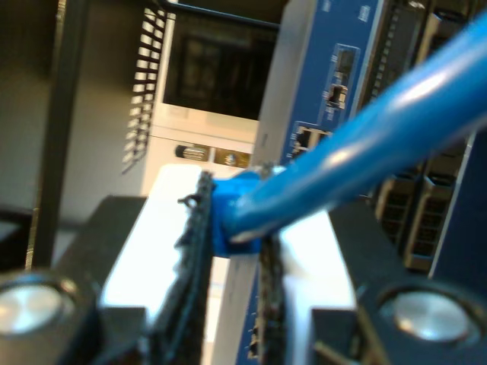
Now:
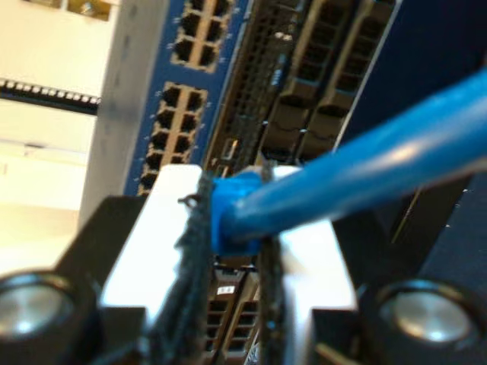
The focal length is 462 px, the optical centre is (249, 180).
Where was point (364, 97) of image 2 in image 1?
[446, 259]
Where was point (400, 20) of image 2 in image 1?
[467, 195]
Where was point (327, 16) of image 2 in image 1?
[398, 197]
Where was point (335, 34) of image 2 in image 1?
[408, 210]
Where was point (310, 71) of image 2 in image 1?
[390, 240]
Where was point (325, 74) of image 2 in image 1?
[404, 241]
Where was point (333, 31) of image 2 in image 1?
[405, 208]
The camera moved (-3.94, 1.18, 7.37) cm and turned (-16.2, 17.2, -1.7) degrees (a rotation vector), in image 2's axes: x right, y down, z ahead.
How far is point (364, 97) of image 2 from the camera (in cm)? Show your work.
Same point in image 1: (446, 259)
Lens distortion: small
Without the rotation = (446, 259) rotated by (16.2, -17.2, 1.7) degrees = (295, 129)
Disparity in x = 295 − 364 = -69 px
Pixels from centre = 295 − 249 = 46 px
Depth = (focal length × move right − pixels from centre × move ahead) / disparity = (462 × (-3.94) − 46 × 7.37) / (-69) = (-1820.28 − 339.02) / (-69) = -2159.3 / (-69) = 31.3 cm
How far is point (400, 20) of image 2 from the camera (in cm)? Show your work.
Same point in image 1: (467, 195)
Lens distortion: small
Without the rotation = (467, 195) rotated by (16.2, -17.2, 1.7) degrees = (319, 70)
Disparity in x = 319 − 400 = -81 px
Pixels from centre = 319 − 249 = 70 px
Depth = (focal length × move right − pixels from centre × move ahead) / disparity = (462 × (-3.94) − 70 × 7.37) / (-81) = (-1820.28 − 515.9) / (-81) = -2336.18 / (-81) = 28.8 cm
